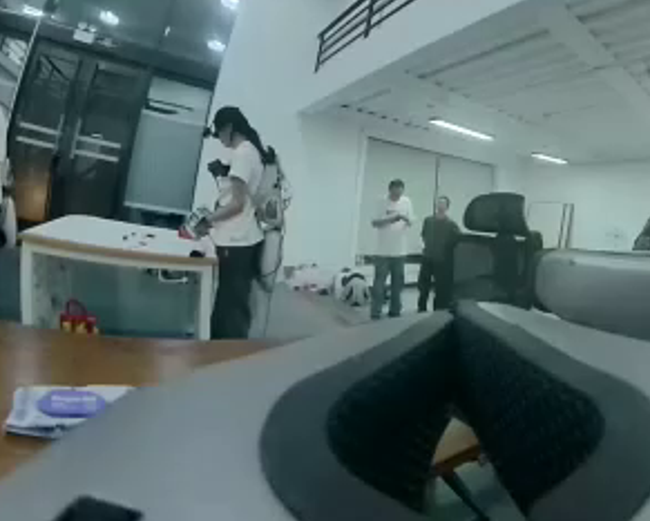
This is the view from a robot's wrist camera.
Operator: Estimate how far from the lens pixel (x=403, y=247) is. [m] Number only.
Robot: 4.00
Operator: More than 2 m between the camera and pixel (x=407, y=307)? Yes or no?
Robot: yes
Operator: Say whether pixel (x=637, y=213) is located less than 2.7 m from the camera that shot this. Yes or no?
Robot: no
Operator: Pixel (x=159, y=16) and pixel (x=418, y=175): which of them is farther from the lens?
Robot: pixel (x=418, y=175)
